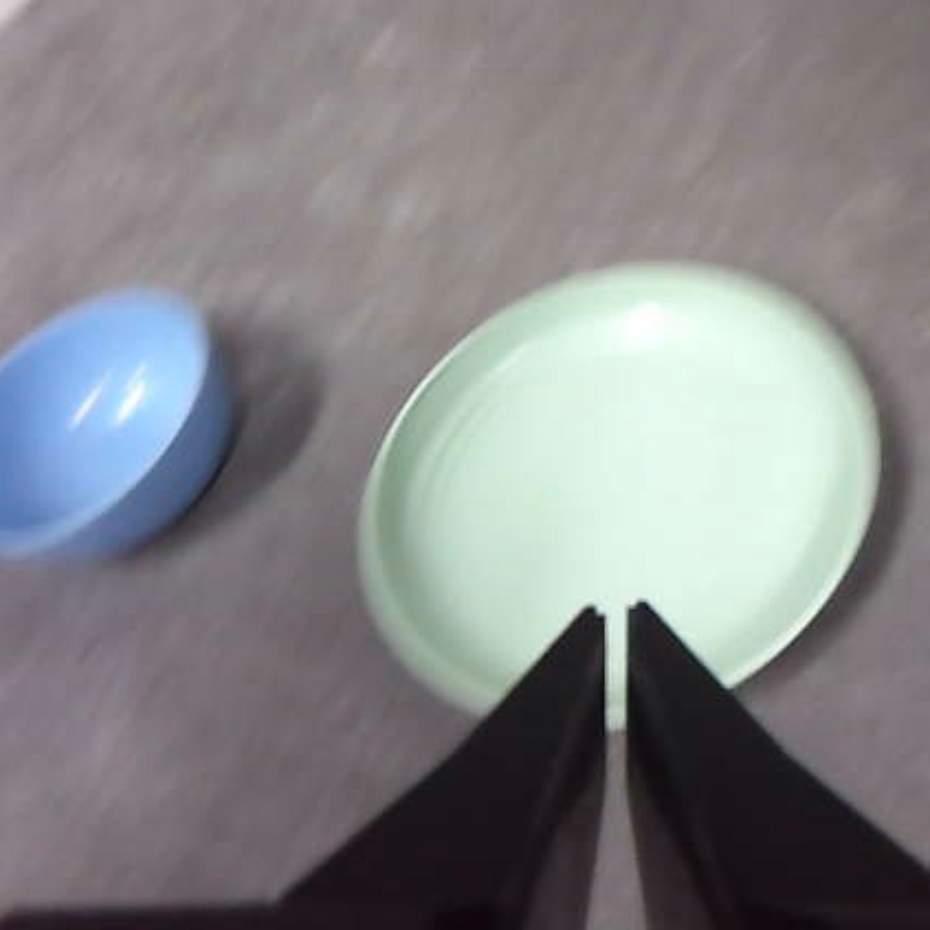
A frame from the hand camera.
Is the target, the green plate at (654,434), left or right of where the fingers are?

right

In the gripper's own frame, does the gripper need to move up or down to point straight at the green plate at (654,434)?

down

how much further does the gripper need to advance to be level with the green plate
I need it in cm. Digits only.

27.2

